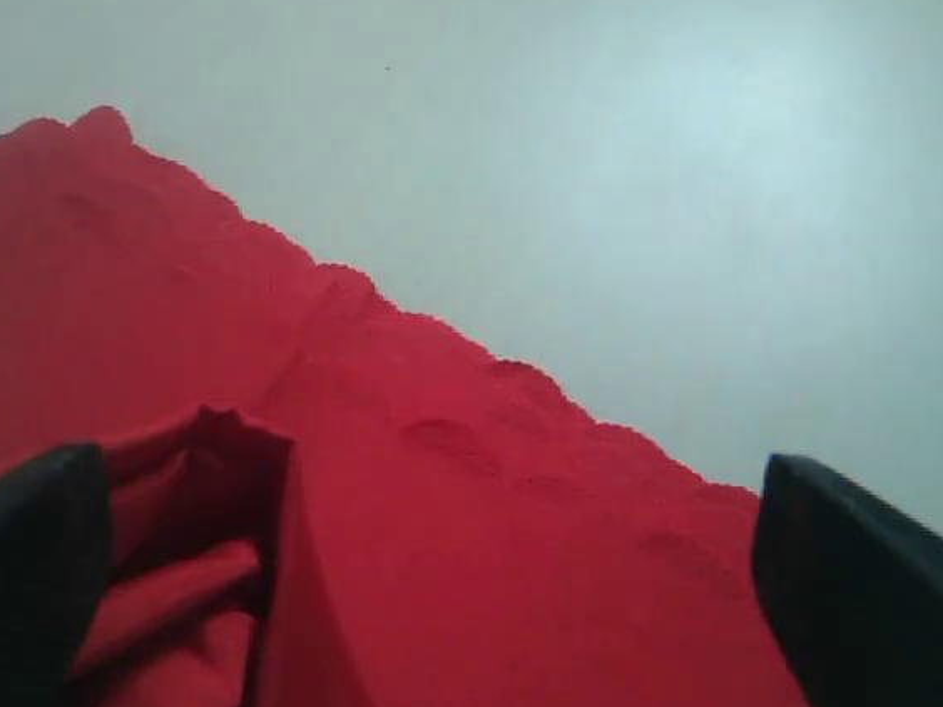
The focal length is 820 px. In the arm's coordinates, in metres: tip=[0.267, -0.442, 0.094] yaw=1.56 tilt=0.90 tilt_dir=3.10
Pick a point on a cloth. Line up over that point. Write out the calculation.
Cloth: pixel (455, 495)
Going straight down, the gripper lands at: (421, 633)
Gap right in the picture ≈ 0.010 m
Gap up in the picture ≈ 0.036 m
Picture right, in the arm's axes = (cos(yaw), sin(yaw)) = (cos(1.56), sin(1.56)) = (0.011, 1.000)
Picture up, in the arm's axes = (-sin(yaw), cos(yaw)) = (-1.000, 0.011)
Move = gap right * picture right + gap up * picture up = 0.010 * (0.011, 1.000) + 0.036 * (-1.000, 0.011) = (-0.036, 0.010) m
New position = tip + move = (0.267, -0.442) + (-0.036, 0.010) = (0.231, -0.432) m
Distance to move = sqrt((-0.036)^2 + 0.010^2) = 0.037 m
Lined up before moving (within 0.02 m)? 0.037 >= 0.02, so no
